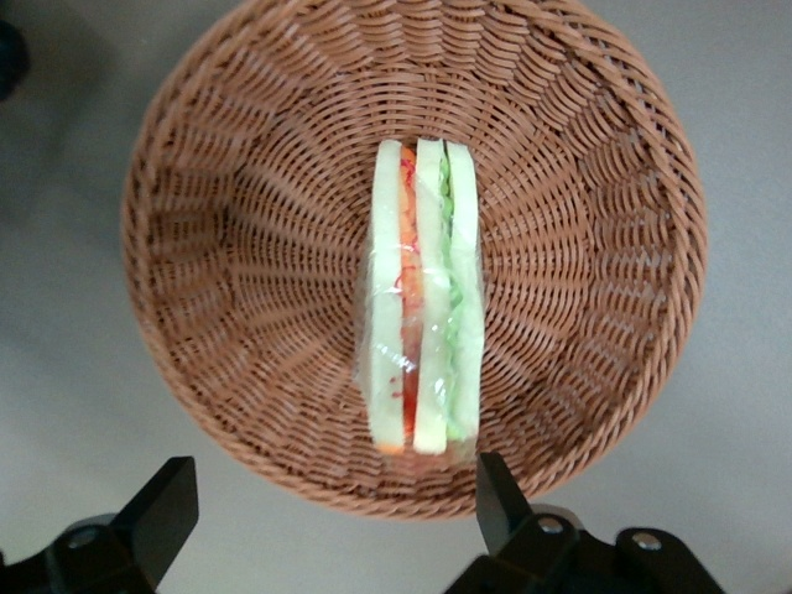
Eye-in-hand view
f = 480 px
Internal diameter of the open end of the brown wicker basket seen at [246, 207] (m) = 0.275 m
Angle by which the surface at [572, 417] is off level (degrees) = 66°
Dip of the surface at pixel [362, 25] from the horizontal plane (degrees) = 57°
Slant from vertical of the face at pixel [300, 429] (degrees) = 31°
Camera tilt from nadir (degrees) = 18°
